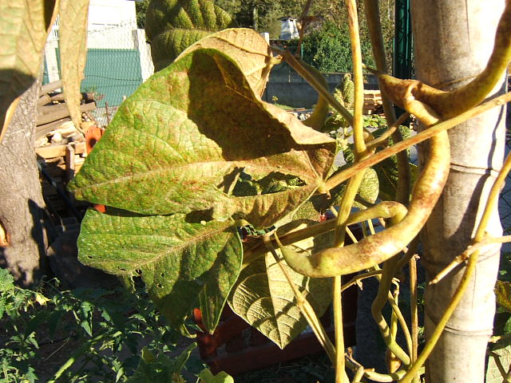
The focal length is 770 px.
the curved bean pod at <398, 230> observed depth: 35.8 centimetres
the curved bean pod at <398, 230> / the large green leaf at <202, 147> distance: 10.5 centimetres
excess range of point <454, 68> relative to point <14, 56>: 12.9 centimetres
